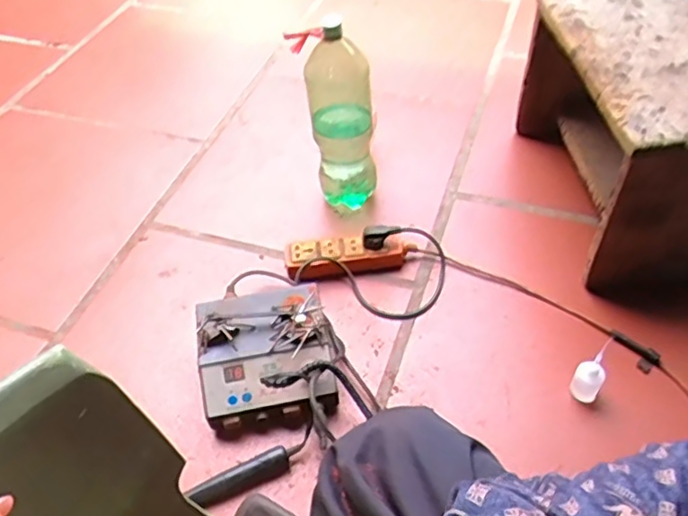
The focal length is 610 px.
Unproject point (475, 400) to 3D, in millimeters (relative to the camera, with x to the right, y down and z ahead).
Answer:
(175, 190, 820)

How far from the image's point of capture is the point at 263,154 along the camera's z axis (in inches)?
45.18

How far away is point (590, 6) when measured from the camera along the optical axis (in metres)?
0.828

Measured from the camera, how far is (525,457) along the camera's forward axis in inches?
30.76

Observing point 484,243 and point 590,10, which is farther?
point 484,243

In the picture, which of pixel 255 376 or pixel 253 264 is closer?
pixel 255 376

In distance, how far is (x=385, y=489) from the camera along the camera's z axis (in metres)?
0.538

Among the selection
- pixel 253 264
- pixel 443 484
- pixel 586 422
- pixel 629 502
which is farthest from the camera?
pixel 253 264

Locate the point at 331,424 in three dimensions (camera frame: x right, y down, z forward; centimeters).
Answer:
(-1.6, 22.1, 81.7)

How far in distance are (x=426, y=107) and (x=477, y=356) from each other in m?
0.554

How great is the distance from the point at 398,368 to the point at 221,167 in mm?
520

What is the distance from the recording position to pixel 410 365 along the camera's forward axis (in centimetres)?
87.3

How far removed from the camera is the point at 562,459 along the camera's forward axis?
2.546ft

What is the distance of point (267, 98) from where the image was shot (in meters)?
1.264

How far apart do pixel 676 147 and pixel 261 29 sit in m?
1.061

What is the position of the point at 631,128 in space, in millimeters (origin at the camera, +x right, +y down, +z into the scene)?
(343, -154, 732)

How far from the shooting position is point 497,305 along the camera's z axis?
2.997 ft

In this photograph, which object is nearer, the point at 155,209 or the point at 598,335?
the point at 598,335

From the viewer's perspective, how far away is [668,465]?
330mm

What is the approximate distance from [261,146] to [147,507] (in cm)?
83.4

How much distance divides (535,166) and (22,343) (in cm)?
87.7

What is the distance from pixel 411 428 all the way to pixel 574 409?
353 millimetres

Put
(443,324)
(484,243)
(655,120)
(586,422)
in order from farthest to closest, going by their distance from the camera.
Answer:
(484,243) → (443,324) → (586,422) → (655,120)
